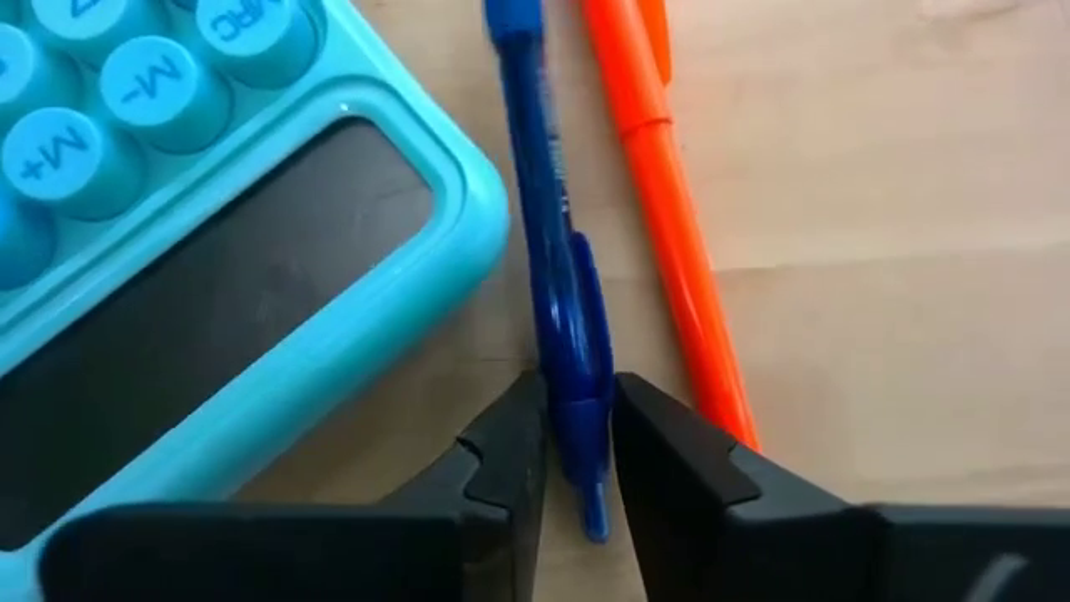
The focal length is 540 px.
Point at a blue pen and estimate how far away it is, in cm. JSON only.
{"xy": [552, 270], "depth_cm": 9.8}
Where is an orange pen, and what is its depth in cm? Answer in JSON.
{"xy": [669, 236], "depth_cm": 11.1}
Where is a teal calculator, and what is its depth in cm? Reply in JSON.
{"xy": [203, 251], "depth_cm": 9.1}
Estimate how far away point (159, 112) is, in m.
0.088
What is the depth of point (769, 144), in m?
0.124
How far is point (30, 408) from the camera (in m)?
0.088
